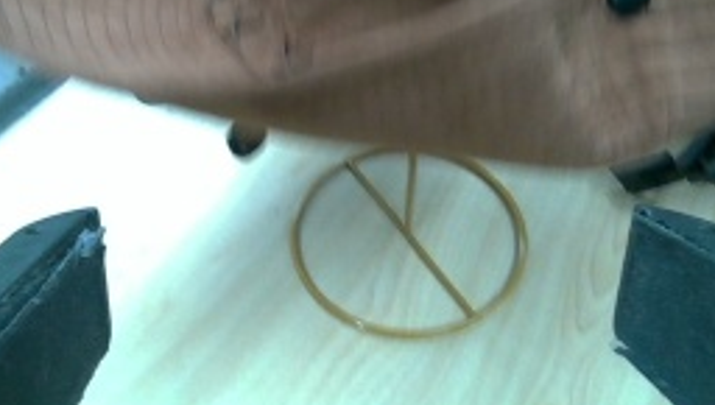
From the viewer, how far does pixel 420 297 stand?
1.299 feet

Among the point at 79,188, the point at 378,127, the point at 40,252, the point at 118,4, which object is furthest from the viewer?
the point at 79,188

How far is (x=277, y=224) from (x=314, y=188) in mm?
41

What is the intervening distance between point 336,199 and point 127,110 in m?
0.21

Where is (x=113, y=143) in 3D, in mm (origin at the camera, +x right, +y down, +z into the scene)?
(-203, -49, 485)

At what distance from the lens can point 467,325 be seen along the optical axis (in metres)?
0.38

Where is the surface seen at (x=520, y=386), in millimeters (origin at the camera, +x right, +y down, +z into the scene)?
(93, 106, 361)

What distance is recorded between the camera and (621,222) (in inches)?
17.00

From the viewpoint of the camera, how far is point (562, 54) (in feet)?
0.51

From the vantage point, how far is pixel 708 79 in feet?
0.60

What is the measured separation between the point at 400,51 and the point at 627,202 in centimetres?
36.0

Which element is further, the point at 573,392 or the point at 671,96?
the point at 573,392

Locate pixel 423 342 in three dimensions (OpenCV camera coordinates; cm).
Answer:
(3.9, 8.6, 37.8)

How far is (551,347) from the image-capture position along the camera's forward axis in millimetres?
376

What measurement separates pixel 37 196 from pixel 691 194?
0.48 m

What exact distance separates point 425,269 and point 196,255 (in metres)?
0.16

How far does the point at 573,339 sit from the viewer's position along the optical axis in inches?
14.90

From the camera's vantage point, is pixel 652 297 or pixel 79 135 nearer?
pixel 652 297

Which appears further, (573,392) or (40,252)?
(573,392)

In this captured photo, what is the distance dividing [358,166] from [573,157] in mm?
299

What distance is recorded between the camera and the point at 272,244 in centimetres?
42.2

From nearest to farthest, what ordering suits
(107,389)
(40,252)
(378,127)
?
(40,252), (378,127), (107,389)

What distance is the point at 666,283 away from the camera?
8.9 centimetres
